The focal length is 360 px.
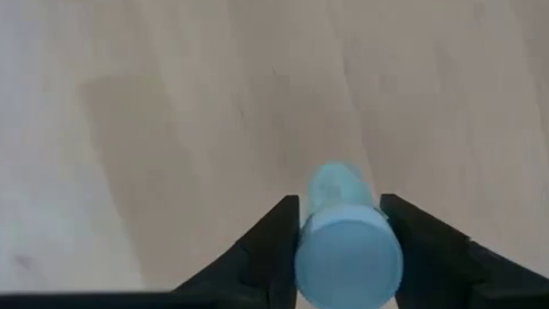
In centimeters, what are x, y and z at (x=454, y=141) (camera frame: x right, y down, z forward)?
(9.7, -0.7, 18.8)

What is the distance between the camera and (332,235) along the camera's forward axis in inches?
3.24

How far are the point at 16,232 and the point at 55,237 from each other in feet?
0.08

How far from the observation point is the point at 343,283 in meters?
0.08

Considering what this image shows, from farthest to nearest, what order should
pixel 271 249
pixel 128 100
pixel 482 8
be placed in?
pixel 128 100 > pixel 482 8 > pixel 271 249

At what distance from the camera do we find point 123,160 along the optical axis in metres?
0.21

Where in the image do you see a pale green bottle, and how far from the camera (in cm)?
[347,258], 8.3 cm

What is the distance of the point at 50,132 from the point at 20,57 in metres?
0.04

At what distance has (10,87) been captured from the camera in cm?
21.7

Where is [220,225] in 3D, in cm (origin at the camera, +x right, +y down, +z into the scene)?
(-3.0, 4.0, 21.2)

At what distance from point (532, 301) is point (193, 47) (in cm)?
19.0

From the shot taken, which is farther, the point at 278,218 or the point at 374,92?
the point at 374,92

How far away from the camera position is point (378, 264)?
82 millimetres

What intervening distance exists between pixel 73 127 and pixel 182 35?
0.270ft

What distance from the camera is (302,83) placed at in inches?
7.65

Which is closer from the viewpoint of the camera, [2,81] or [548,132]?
[548,132]

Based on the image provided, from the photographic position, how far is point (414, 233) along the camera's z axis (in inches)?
3.05

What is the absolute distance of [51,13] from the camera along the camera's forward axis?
0.680ft
